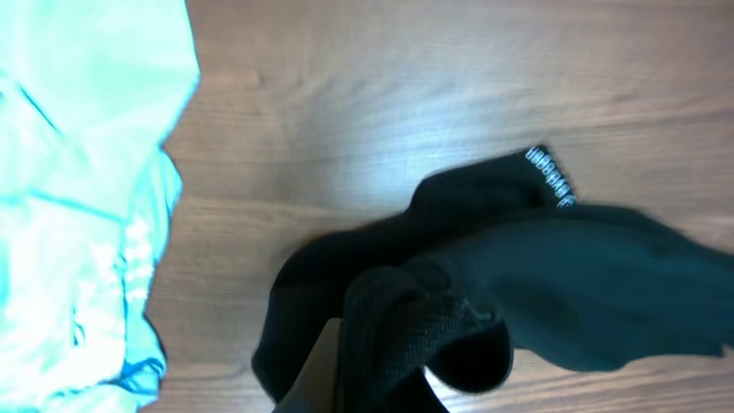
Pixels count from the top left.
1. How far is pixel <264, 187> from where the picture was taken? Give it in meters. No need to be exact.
~0.36 meters
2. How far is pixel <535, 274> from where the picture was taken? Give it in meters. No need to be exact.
~0.32 meters
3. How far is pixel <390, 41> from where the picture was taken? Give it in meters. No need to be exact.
~0.36 meters
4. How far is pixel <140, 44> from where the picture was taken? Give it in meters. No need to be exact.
~0.34 meters
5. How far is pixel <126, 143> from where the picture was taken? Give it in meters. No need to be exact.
~0.34 meters
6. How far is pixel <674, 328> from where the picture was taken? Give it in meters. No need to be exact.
~0.36 meters
